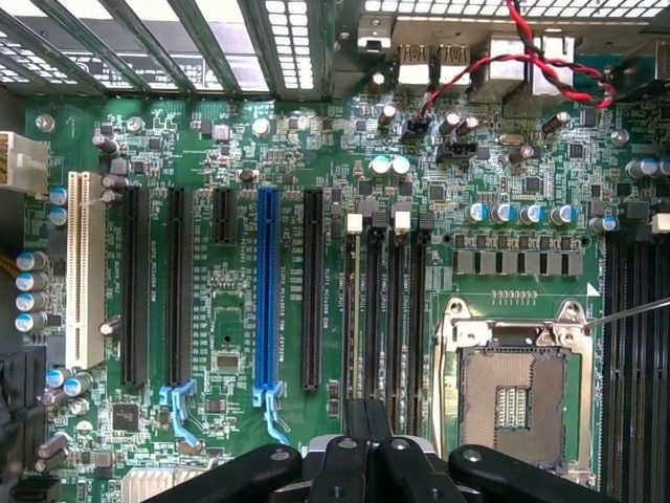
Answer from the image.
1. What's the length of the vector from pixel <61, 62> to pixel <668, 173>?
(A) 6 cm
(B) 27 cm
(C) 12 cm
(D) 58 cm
(B) 27 cm
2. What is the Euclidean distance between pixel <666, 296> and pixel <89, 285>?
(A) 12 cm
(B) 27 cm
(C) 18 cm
(B) 27 cm
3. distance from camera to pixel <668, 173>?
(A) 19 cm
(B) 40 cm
(A) 19 cm
